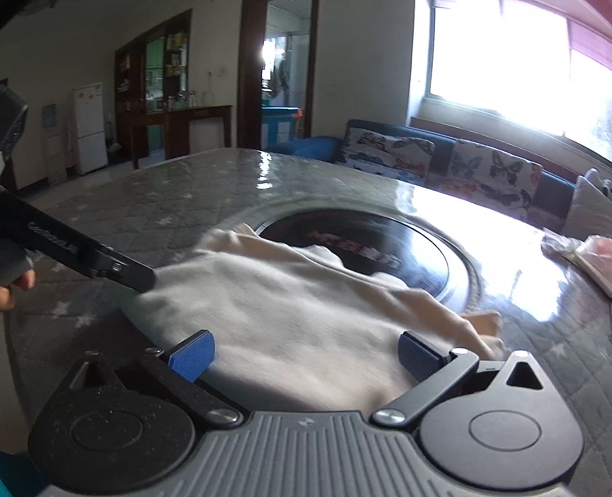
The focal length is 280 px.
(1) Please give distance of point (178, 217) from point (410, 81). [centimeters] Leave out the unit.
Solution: 209.0
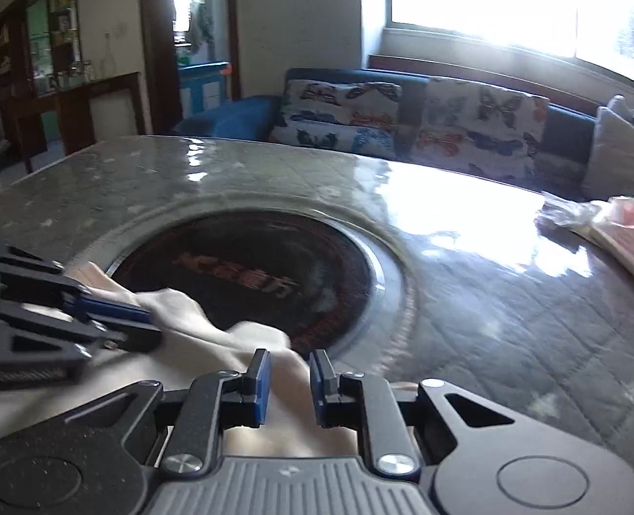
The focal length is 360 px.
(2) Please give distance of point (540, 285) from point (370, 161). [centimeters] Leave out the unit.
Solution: 33.5
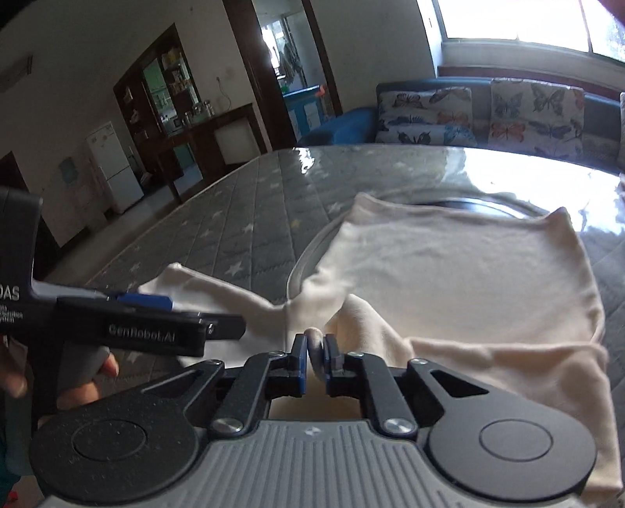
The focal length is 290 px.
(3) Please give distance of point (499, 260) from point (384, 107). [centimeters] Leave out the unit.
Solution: 185.4
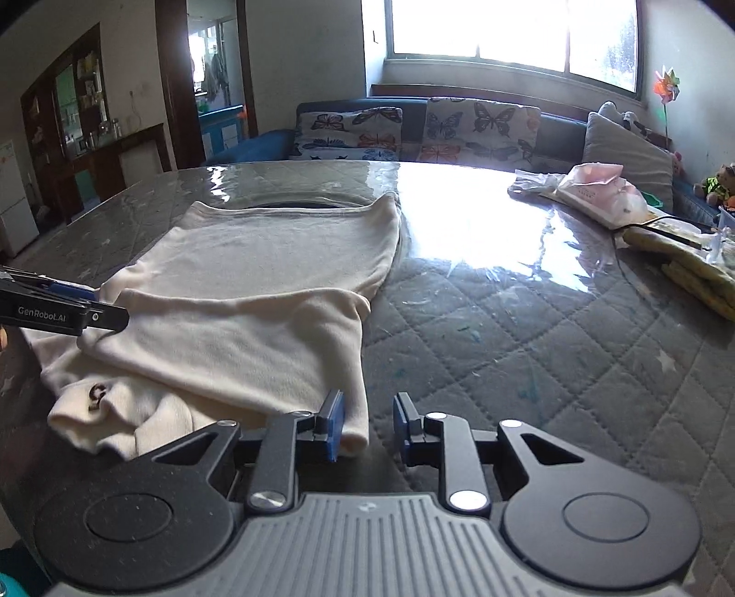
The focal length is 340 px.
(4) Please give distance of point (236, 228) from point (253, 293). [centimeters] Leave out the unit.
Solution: 15.6
